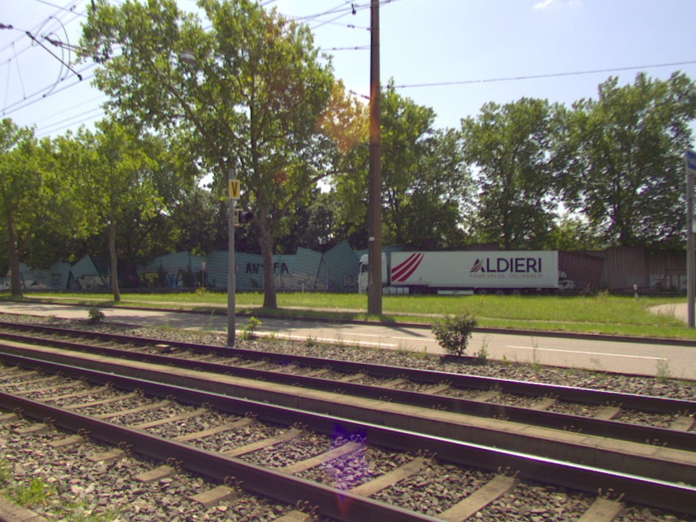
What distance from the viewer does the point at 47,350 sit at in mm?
11504

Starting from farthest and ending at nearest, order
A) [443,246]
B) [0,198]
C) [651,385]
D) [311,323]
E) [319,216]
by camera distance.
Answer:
[319,216] > [443,246] > [0,198] > [311,323] > [651,385]

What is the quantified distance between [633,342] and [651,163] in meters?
43.1

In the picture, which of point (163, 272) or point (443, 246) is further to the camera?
point (163, 272)

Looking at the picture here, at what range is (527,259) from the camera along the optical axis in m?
51.8

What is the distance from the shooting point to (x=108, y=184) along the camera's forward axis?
99.7 ft

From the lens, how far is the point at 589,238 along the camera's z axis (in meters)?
58.0

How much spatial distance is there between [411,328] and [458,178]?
4190 centimetres

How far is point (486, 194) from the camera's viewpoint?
56091 mm

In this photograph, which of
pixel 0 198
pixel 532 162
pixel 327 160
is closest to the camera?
pixel 327 160

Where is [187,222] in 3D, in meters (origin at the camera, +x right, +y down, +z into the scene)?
(-19.67, -4.62, 71.77)

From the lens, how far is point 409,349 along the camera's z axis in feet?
41.3

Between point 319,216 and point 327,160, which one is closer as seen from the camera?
point 327,160

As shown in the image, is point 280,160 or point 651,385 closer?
point 651,385

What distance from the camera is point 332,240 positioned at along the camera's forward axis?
65.1m

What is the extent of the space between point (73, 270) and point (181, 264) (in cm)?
1376

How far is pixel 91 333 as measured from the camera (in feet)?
48.6

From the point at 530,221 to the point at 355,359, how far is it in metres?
49.4

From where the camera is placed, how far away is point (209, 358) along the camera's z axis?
10716mm

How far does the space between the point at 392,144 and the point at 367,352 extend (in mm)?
18039

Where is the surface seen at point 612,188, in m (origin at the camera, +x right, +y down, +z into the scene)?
(22.73, -6.15, 55.43)

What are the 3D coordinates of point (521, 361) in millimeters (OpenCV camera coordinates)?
(2943, 1692, 10777)

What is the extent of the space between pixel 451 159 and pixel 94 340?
1989 inches
